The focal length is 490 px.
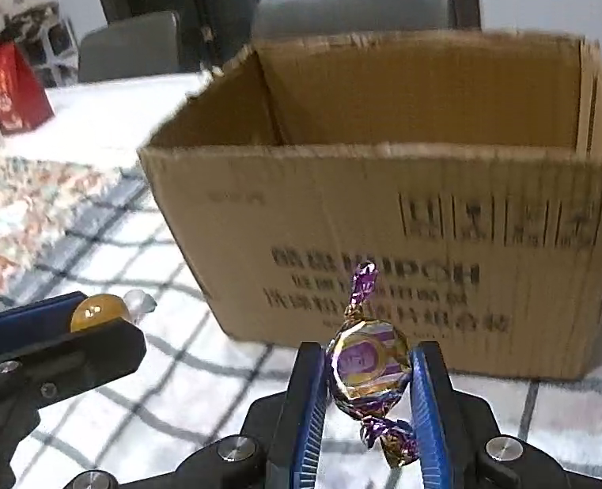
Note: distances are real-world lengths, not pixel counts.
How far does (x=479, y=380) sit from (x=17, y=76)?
0.956 m

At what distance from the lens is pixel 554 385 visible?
0.788 feet

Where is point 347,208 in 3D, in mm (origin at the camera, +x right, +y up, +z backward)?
(20, 15, -206)

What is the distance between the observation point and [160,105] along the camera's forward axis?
29.62 inches

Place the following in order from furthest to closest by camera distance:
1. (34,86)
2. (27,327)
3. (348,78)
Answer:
(34,86) > (348,78) > (27,327)

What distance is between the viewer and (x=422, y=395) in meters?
0.099

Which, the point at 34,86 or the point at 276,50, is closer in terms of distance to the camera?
the point at 276,50

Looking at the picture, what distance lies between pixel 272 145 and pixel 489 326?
216 millimetres

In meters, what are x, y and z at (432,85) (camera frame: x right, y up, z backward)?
(0.084, 0.104, -0.298)

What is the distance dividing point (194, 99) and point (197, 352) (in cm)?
16.9

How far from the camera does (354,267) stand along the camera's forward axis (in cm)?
23.0

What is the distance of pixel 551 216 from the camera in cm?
16.9

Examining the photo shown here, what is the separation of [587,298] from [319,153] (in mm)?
134

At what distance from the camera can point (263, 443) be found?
0.281ft

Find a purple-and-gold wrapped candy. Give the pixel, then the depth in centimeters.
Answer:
(369, 361), 11.8 centimeters

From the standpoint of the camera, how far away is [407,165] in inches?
7.07

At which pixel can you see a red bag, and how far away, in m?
(13, 88), 0.817 m

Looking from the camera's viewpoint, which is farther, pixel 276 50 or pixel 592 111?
pixel 276 50

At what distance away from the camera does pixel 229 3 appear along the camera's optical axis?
170.3 centimetres
